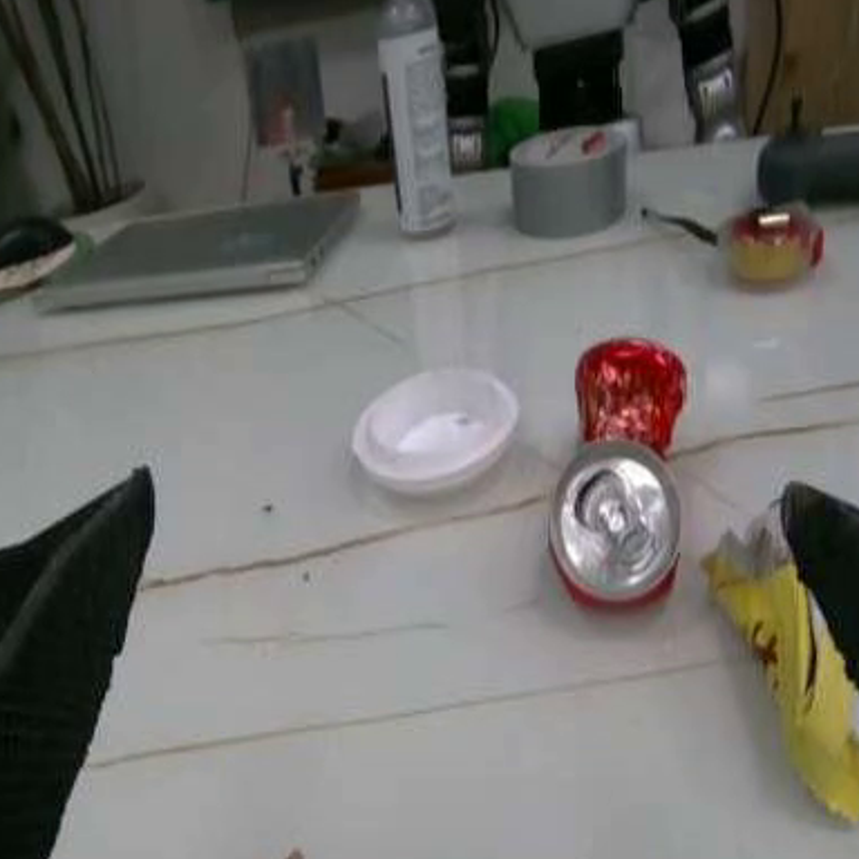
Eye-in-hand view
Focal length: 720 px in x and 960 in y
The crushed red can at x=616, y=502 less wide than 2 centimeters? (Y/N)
N
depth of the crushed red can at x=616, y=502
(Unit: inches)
Around 12.1 inches
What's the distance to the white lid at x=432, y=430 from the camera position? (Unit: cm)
Around 43.6 centimeters
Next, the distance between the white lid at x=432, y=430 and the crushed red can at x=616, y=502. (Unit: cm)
Around 14.9 centimeters
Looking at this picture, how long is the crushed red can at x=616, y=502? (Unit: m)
Around 0.117 meters
